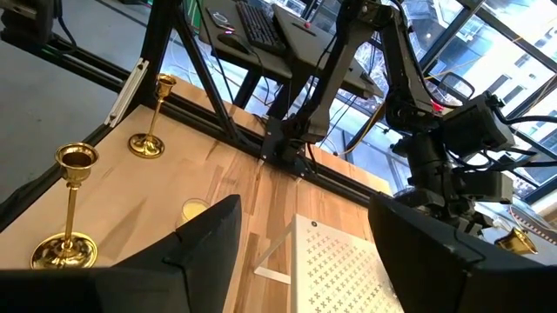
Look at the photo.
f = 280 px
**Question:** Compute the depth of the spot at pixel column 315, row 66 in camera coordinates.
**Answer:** It's roughly 106.6cm from the lens.

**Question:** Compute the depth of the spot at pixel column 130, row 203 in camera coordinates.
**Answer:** It's roughly 45.6cm from the lens.

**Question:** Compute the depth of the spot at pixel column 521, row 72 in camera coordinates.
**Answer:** It's roughly 344.6cm from the lens.

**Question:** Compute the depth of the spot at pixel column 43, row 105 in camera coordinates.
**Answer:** It's roughly 155.8cm from the lens.

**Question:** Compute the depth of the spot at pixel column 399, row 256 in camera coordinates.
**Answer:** It's roughly 8.4cm from the lens.

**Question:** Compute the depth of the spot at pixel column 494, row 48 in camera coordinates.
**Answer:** It's roughly 338.0cm from the lens.

